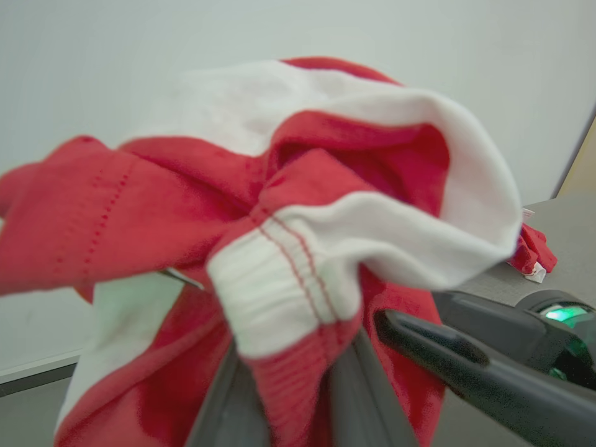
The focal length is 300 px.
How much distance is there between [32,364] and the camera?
1.915ft

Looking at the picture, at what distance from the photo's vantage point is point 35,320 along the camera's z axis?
556 mm

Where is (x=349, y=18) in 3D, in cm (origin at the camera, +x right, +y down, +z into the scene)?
(10.6, -42.0, 63.2)

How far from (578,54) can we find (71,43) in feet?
5.075

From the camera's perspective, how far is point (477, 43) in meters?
0.835

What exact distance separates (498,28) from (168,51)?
886mm

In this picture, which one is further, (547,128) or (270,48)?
(547,128)

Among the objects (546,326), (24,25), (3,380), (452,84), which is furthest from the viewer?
(452,84)

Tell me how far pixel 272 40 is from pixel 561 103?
1223mm

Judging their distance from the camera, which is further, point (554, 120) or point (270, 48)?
point (554, 120)

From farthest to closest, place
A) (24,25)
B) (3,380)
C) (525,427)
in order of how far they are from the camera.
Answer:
(3,380), (24,25), (525,427)

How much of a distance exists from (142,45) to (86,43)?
7.8 cm

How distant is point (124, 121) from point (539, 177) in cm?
159.5

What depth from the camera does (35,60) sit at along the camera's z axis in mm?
419

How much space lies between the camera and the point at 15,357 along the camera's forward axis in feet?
1.844

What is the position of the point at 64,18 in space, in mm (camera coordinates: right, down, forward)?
(-332, -293, 417)

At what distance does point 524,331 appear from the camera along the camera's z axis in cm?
11.5

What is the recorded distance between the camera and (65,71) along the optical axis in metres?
0.442

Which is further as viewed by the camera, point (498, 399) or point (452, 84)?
point (452, 84)

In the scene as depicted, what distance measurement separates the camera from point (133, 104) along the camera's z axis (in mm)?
504

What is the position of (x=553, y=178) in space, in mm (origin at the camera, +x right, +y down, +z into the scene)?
(1169, -207, 1380)

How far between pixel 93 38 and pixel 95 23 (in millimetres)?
20

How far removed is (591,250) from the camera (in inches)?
25.04
